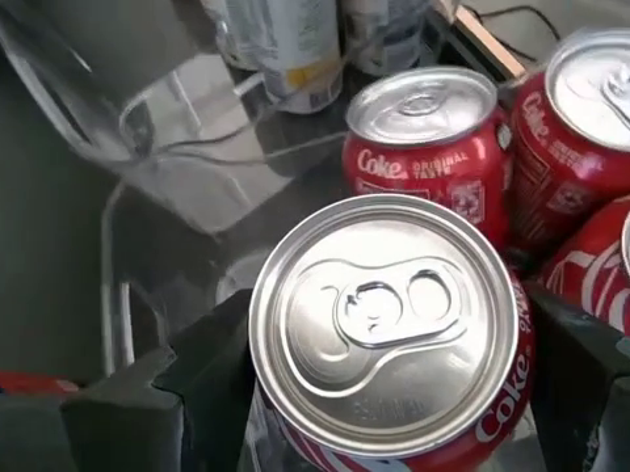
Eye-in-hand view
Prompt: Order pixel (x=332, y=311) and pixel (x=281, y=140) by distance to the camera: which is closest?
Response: pixel (x=332, y=311)

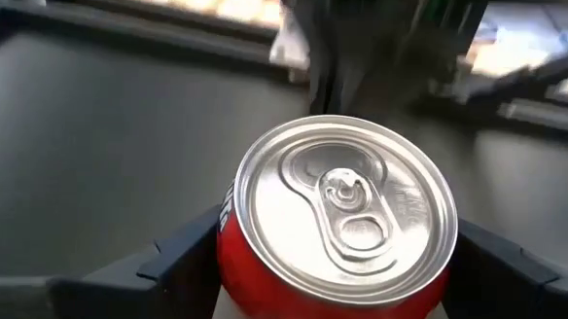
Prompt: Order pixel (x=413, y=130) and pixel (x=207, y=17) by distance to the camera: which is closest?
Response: pixel (x=413, y=130)

